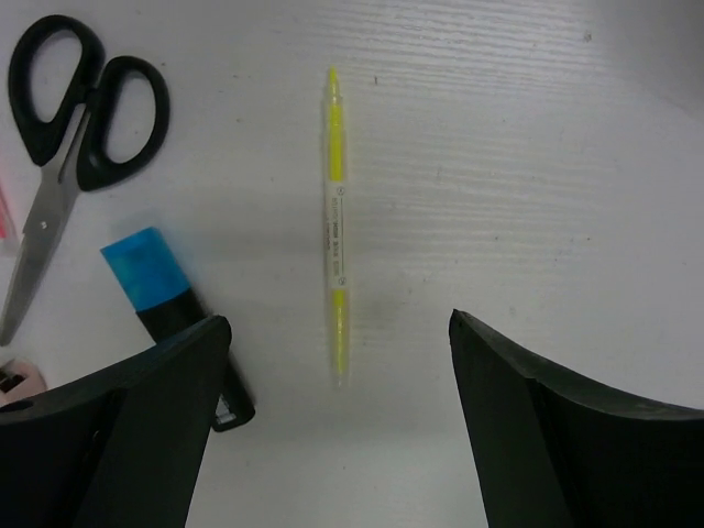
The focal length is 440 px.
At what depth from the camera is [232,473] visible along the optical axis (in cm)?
23.5

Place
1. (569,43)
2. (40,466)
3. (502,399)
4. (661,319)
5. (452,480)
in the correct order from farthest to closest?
(452,480)
(661,319)
(569,43)
(502,399)
(40,466)

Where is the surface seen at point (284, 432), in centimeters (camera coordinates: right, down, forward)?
(-3.7, 8.7, 22.7)

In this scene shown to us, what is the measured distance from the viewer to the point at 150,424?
92 millimetres

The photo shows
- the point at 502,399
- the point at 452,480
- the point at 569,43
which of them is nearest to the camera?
the point at 502,399

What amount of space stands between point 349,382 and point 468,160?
0.12 meters

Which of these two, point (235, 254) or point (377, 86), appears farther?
point (235, 254)

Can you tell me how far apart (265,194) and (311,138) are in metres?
0.03

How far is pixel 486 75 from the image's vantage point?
0.18 meters

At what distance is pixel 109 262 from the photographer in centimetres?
18.8

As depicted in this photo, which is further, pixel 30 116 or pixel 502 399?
pixel 30 116

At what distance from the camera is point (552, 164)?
0.19m

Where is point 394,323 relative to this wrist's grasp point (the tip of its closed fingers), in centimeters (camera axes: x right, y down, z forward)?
(2.5, 0.8, 6.0)

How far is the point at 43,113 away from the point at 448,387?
0.22m

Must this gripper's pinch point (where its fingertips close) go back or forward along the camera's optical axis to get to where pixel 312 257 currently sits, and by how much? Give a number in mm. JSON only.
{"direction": "forward", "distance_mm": 51}

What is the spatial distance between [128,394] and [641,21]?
0.22 meters

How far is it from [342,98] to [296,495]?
0.678 feet

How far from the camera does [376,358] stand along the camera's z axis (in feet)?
0.70

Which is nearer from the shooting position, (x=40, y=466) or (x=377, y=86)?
(x=40, y=466)

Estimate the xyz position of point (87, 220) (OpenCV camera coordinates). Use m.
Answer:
(-0.122, -0.021, 0.196)

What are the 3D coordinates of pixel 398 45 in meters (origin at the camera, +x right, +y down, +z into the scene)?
(0.018, -0.090, 0.175)

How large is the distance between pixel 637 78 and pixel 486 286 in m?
0.11

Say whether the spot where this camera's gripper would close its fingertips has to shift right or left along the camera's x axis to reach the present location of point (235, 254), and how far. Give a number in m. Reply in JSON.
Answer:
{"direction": "left", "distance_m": 0.049}

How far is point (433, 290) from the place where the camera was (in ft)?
0.67

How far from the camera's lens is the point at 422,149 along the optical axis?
187 mm

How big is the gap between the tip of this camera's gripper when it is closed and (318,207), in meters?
0.07

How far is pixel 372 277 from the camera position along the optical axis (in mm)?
203
